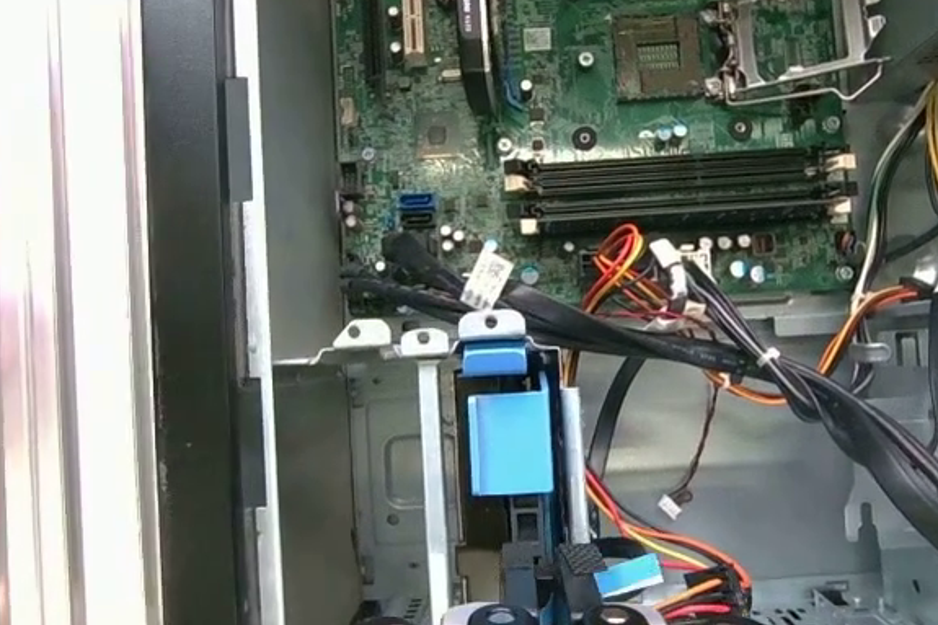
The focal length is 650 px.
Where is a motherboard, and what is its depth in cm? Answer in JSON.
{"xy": [638, 92], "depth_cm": 31.4}
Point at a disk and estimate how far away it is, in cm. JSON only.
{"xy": [508, 443], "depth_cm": 16.9}
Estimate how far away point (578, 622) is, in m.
0.119
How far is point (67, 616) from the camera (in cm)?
33.1
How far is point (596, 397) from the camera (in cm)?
32.3
